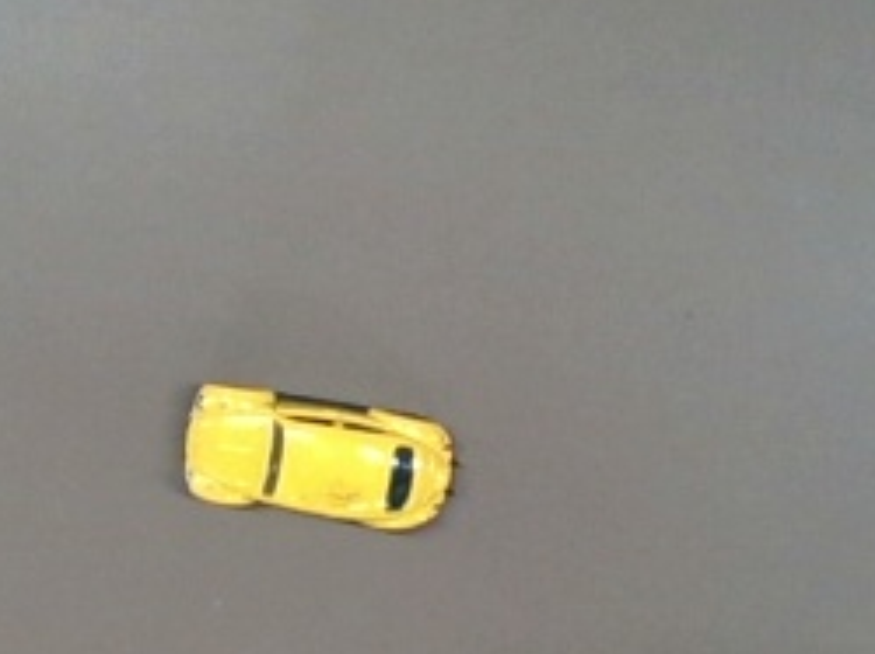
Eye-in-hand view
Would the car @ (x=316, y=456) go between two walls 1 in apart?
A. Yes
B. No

B

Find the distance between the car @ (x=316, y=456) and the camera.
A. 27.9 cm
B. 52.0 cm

B

